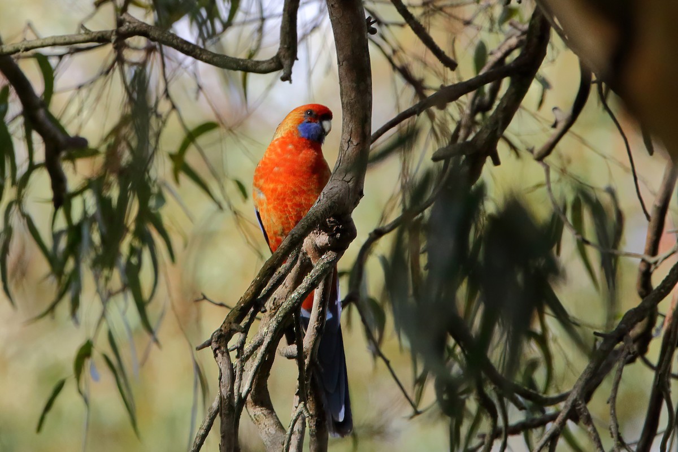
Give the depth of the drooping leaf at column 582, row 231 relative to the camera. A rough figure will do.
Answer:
105 cm.
